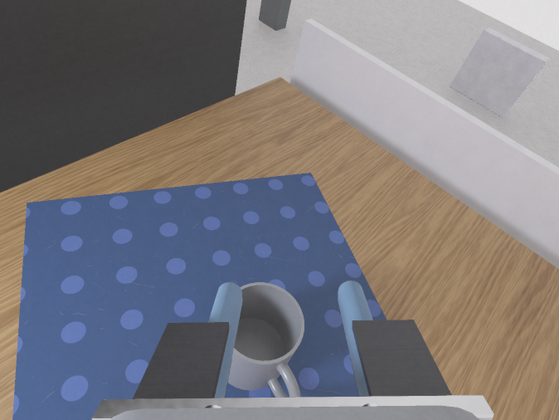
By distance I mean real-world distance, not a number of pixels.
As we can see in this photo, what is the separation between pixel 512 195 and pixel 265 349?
507mm

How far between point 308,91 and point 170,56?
11.68 inches

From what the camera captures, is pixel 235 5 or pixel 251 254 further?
pixel 235 5

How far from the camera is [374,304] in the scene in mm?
486

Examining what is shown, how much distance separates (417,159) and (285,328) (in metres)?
0.48

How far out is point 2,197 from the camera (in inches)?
18.90

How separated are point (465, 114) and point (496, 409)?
453mm

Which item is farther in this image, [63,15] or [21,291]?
[63,15]

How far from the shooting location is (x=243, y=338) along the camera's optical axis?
1.381 feet

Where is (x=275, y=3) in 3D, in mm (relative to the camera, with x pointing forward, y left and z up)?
(2581, 25, 1402)

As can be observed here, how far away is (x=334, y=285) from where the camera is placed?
492mm

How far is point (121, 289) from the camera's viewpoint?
0.43 metres

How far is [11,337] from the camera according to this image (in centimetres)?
38.1

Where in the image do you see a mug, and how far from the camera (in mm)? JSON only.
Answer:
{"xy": [266, 339], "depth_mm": 425}

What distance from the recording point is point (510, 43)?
2.32 meters

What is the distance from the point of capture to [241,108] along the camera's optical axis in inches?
27.43

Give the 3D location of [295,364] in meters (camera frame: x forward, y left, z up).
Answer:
(0.418, -0.018, -0.171)

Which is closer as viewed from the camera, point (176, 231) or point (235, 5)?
point (176, 231)
